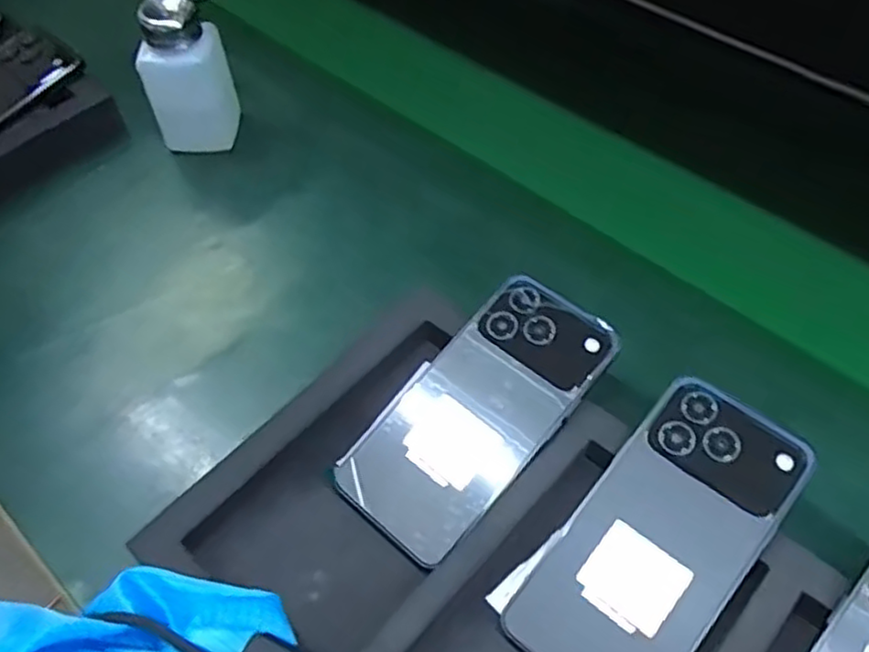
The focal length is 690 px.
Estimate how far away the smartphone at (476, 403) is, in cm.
36.7
